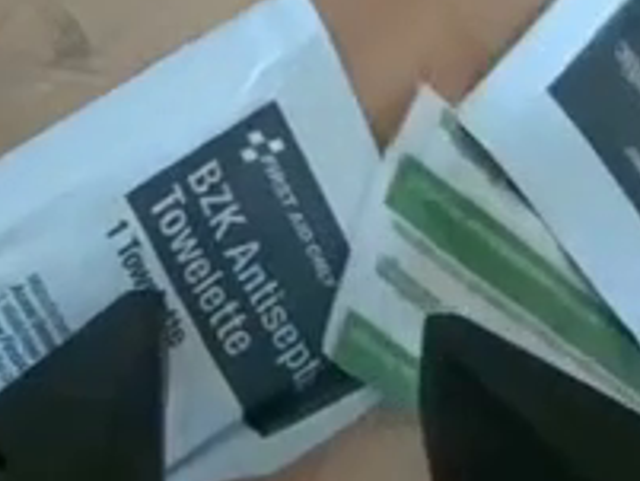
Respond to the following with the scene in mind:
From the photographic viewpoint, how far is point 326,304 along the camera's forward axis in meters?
0.123

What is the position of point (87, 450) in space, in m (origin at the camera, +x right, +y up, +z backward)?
(-0.017, -0.015, -0.076)

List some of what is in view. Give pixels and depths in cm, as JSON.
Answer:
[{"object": "packet", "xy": [138, 230], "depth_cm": 10.9}]

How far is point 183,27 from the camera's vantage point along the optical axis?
0.349 ft

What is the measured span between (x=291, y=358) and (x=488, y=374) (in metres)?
0.034

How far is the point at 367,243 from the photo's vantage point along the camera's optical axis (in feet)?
0.407

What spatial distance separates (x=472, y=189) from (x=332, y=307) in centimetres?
2.4

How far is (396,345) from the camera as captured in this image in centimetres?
12.9

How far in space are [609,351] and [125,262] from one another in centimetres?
7.5

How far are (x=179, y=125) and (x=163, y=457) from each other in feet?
0.119

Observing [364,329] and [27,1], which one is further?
[364,329]

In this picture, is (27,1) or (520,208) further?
(520,208)

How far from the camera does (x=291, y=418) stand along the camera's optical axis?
0.124 m

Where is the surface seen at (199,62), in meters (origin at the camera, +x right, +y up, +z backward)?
(-0.013, 0.019, -0.108)

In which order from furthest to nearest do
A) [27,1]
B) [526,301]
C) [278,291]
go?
1. [526,301]
2. [278,291]
3. [27,1]

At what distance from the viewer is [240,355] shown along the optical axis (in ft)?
0.388

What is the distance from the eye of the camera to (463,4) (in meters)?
0.124

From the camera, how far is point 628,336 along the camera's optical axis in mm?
152
